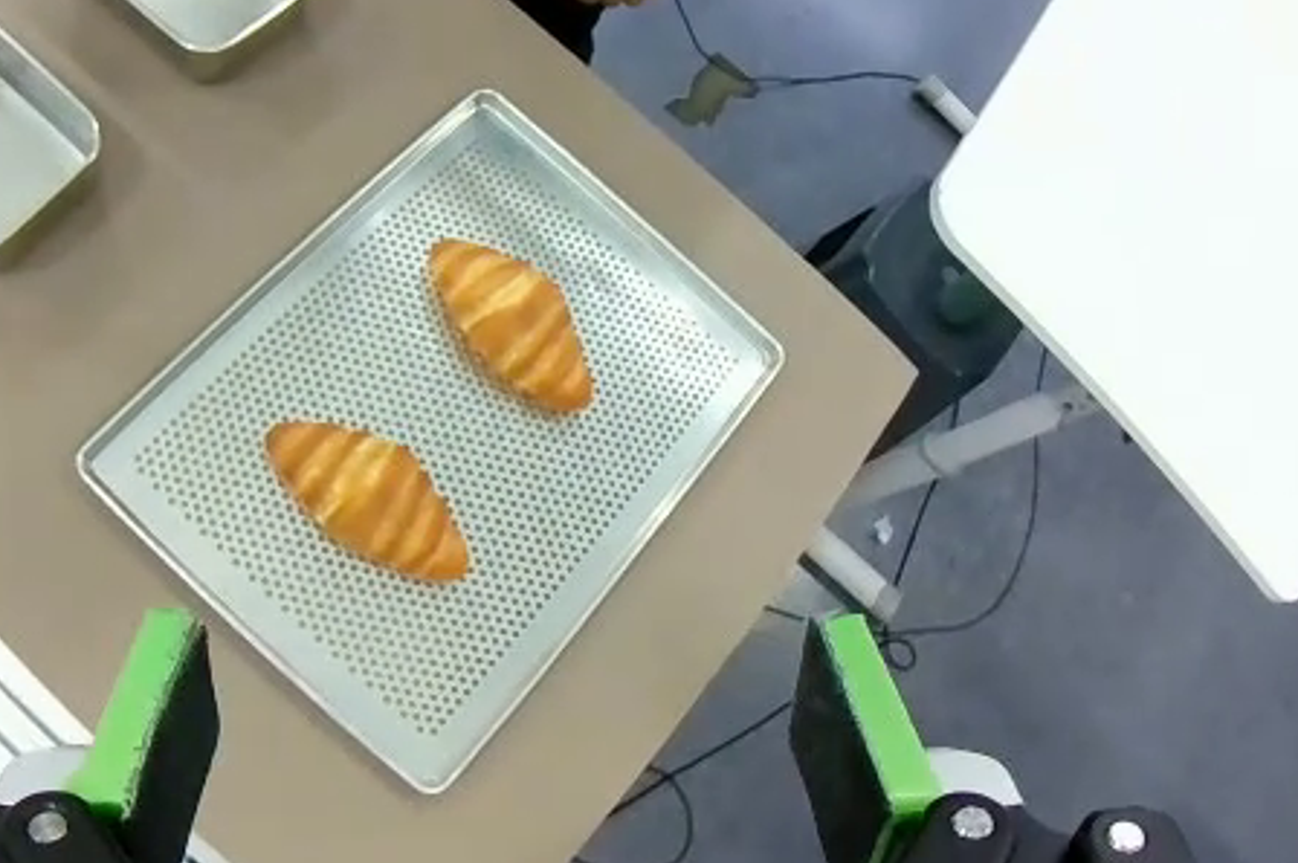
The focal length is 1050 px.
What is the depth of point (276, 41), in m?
0.758
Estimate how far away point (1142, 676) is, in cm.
177.2
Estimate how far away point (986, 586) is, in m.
1.749
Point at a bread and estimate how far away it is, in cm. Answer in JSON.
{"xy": [360, 487], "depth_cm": 61.4}
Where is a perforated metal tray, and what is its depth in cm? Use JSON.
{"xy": [418, 667], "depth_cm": 63.1}
